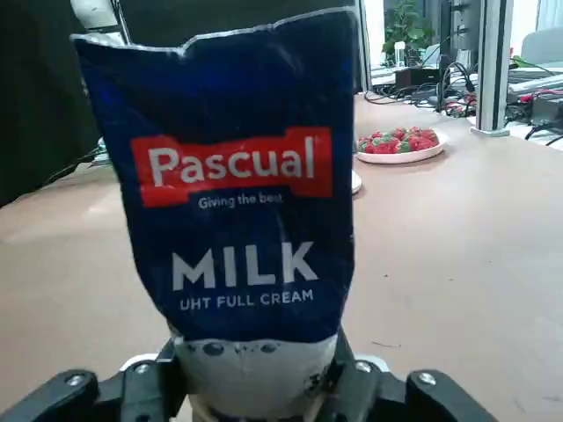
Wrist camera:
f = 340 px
The distance between the lens and the carton at (238, 212) is 8.8 centimeters.
Pixel (496, 163) sits 53.6 centimeters from the camera.
The depth of pixel (29, 54) is 95.9 centimeters.
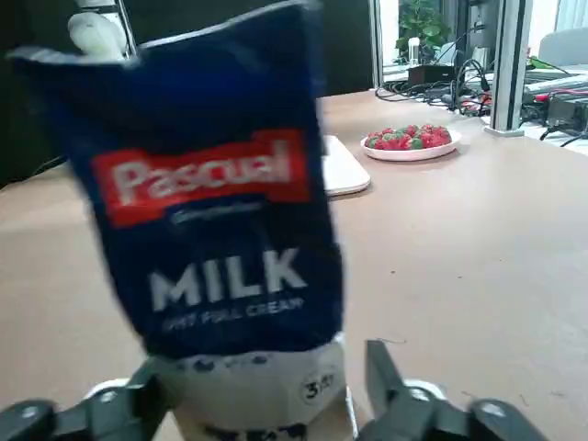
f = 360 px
The distance between the lens and the toppled milk carton at (220, 210) is 8.9 centimeters.
Pixel (224, 200) sits 8.8 centimeters from the camera.
The depth of pixel (200, 188) is 8.6 centimeters.
